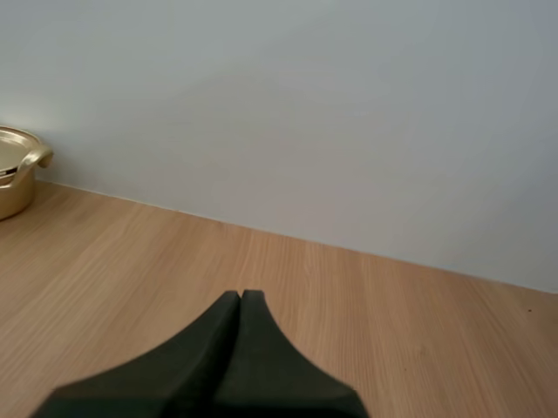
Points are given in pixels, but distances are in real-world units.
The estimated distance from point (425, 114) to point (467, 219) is 16.4 cm.
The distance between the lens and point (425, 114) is 40.4 cm.
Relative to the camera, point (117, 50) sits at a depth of 41.1 cm.
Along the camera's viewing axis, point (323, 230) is 49.9 cm out.
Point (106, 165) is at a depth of 49.3 cm.
